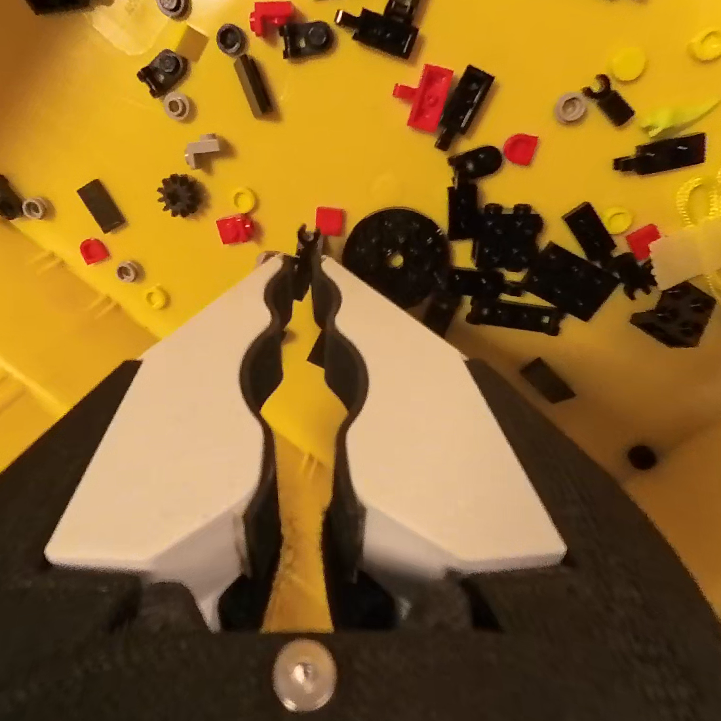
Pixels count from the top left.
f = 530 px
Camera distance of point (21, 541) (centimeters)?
about 6.4 cm
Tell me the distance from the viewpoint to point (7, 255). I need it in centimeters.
about 15.5 cm
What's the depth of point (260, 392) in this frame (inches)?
about 3.9 in
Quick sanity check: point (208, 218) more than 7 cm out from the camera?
yep
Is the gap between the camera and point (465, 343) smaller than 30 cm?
yep
